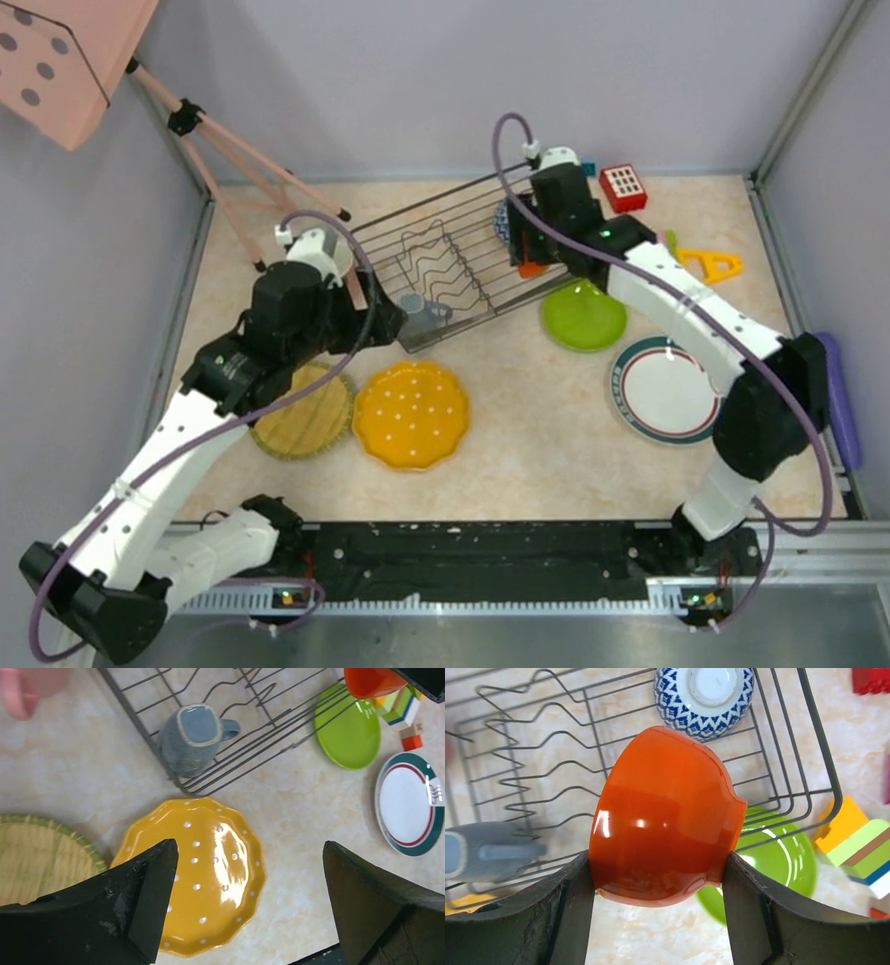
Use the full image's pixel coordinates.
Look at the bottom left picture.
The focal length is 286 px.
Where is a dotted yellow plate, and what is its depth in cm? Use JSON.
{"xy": [208, 871], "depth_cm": 37.3}
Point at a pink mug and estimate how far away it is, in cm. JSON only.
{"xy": [27, 676], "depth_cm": 24.5}
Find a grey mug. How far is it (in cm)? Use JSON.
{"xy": [191, 735], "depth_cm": 26.9}
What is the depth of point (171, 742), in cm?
28.5
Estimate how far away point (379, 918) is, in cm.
8.4
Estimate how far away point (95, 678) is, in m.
0.340
